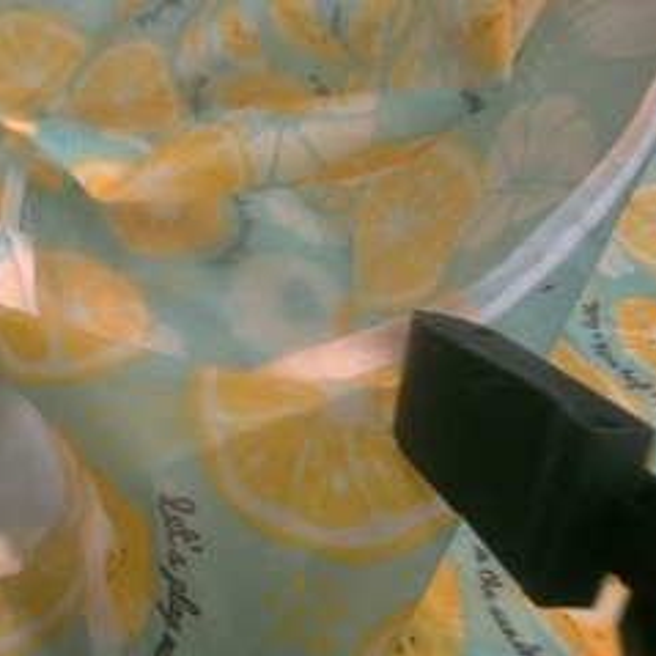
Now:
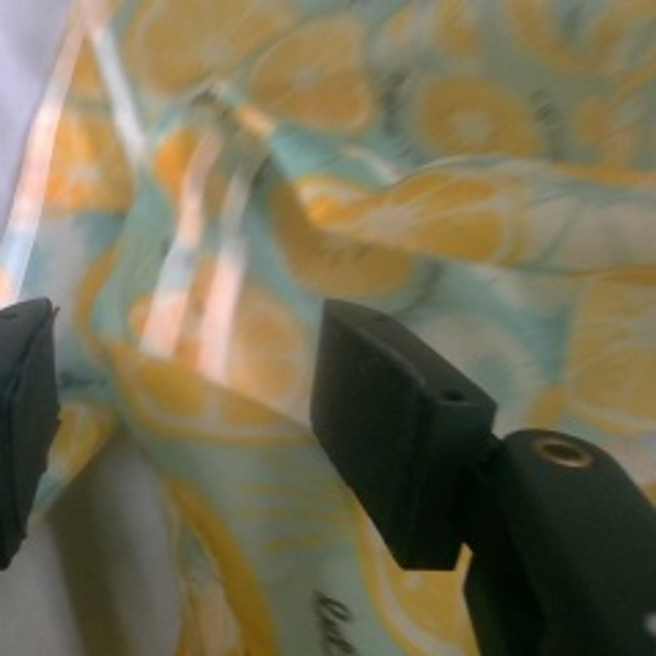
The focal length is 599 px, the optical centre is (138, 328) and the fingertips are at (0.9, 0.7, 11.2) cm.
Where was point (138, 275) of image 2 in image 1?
out of view
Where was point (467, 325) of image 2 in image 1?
[277, 261]
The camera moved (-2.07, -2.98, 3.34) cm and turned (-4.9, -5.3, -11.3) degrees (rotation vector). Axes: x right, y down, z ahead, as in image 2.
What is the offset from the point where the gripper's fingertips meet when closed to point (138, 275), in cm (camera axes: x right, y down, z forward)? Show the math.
Same point in image 1: out of view, so can't triangulate
Depth by eye ≈ 14.5 cm
Right of the camera = (x − centre x) × depth ÷ focal length = (138 − 138) × 14.5 ÷ 599 = 0.0 cm
Down from the camera = (y − centre y) × depth ÷ focal length = (275 − 328) × 14.5 ÷ 599 = -1.3 cm
From the fingertips = (right, down, depth) − fingertips = (0.0, -1.3, 14.5) − (0.9, 0.7, 11.2) = (-0.9, -2.0, 3.3) cm
Would the fingertips close on that exact spot? no
